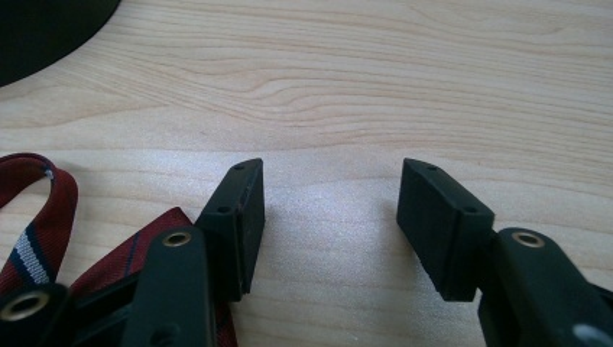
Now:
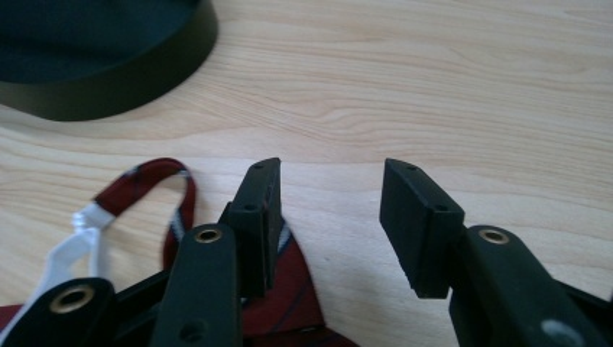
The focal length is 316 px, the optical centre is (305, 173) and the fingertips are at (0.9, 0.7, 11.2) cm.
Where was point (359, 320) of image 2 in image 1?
out of view
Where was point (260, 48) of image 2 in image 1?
[178, 7]
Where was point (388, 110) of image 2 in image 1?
[336, 81]
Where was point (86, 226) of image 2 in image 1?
out of view
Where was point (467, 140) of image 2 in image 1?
[432, 115]
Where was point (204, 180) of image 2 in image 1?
[92, 180]
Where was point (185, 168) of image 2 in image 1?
[52, 166]
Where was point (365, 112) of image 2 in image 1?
[307, 83]
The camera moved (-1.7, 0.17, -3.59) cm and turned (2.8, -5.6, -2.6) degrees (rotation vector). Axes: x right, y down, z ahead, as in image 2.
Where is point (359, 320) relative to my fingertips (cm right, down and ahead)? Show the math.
In image 1: out of view, so can't triangulate
Depth ≈ 12.1 cm
Right of the camera = (x − centre x) × depth / focal length = (359 − 305) × 12.1 / 316 = 2.1 cm
Down from the camera = (y − centre y) × depth / focal length = (320 − 173) × 12.1 / 316 = 5.6 cm
Offset = (right, down, depth) − fingertips = (2.1, 5.6, 12.1) − (0.9, 0.7, 11.2) = (1.2, 4.9, 0.9) cm
Between the fingers? no
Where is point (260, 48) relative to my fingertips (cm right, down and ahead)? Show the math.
In image 1: (178, 7)
Lens distortion: small
With the camera's turn undone = (178, 7) rotated by (-2.8, 5.6, 2.6) degrees = (222, 27)
Shift in x = 222 − 260 = -38 px
Pixels from centre = 222 − 305 = -83 px
Depth = (focal length × move right − pixels from centre × move ahead) / shift = (316 × (-1.7) − (-83) × (-3.59)) / (-38) = (-537.2 − 297.97) / (-38) = -835.17 / (-38) = 22.0 cm
Right of the camera = (x − centre x) × depth / focal length = (260 − 305) × 22.0 / 316 = -3.1 cm
Down from the camera = (y − centre y) × depth / focal length = (48 − 173) × 22.0 / 316 = -8.7 cm
Offset = (right, down, depth) − fingertips = (-3.1, -8.7, 22.0) − (0.9, 0.7, 11.2) = (-4.0, -9.4, 10.8) cm
Between the fingers? no
